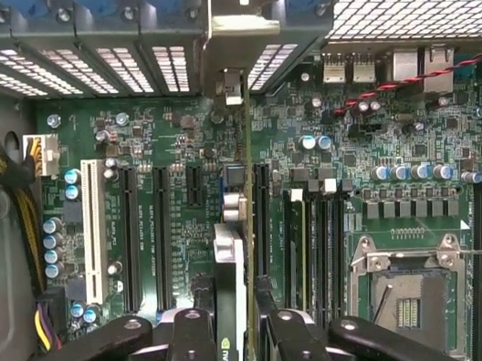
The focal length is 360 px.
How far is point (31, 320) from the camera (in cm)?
21.6
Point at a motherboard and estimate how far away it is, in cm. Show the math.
Position in the image: (367, 191)
Edges: (43, 209), (475, 209)
Apparent size = 475 − 43 = 432 px
Physical size ≈ 27.5 cm
Depth = focal length × physical size ÷ apparent size = 360 × 27.5 ÷ 432 = 22.9 cm
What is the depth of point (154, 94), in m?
0.213
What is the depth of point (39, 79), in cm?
17.1
